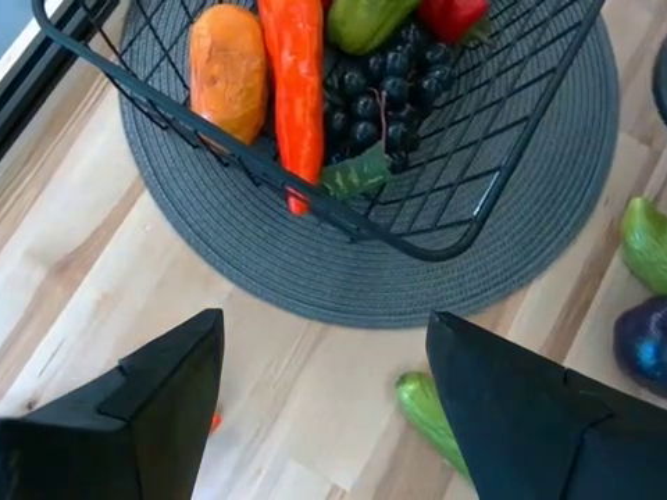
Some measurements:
From the lens, point 466,200 is about 12.9 inches away.
From the lens, point 442,303 is about 12.4 inches away.
From the lens, point 31,365 is about 10.6 inches away.
From the lens, point 614,324 is about 12.6 inches away.
